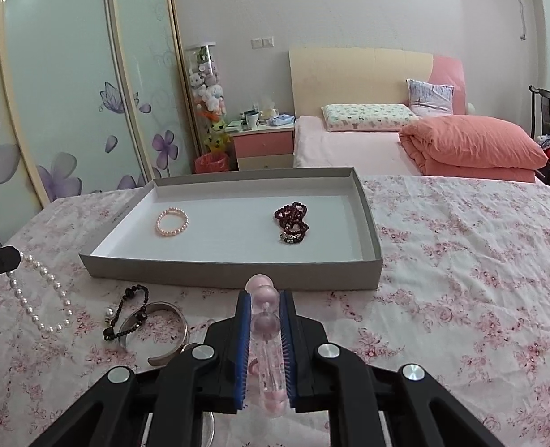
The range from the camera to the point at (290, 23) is 5.7 ft.
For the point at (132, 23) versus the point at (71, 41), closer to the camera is the point at (71, 41).
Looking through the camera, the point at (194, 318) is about 0.7 ft away.
